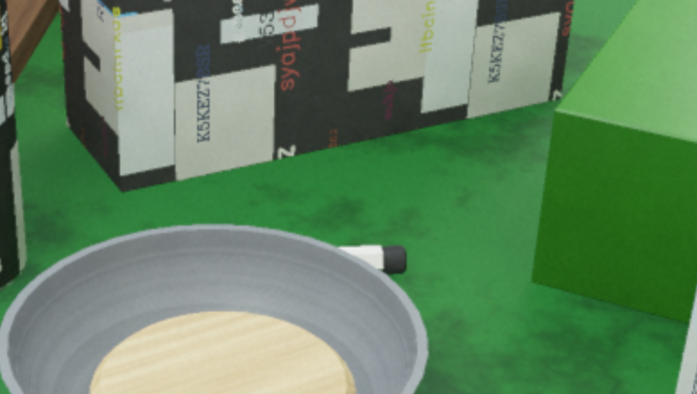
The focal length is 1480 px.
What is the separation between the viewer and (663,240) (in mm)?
510

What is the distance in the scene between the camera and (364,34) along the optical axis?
60.4cm

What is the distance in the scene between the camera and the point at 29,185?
584mm

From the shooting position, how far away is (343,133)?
62.2 cm

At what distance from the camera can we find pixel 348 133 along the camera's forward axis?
2.045ft

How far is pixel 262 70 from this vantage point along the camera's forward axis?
58.7 cm

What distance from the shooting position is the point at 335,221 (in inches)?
22.48

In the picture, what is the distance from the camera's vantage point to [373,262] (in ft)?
1.75

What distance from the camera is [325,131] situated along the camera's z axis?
2.024 ft
